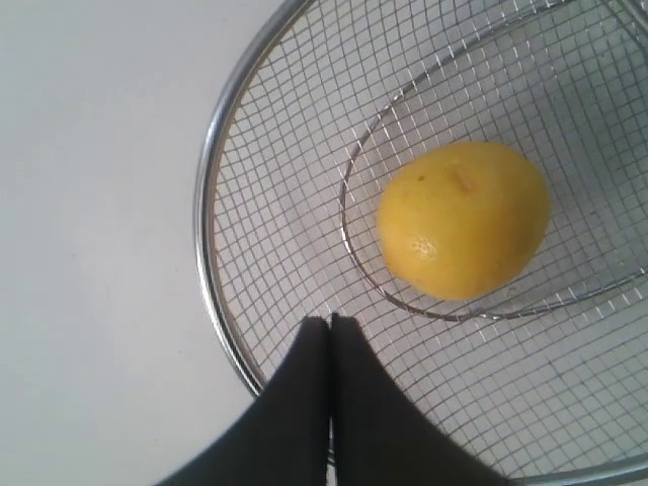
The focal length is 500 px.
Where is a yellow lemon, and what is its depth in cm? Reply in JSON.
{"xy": [464, 213], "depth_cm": 16.4}
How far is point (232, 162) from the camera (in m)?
0.227
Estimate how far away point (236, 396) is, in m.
0.238
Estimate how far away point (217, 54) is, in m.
0.222
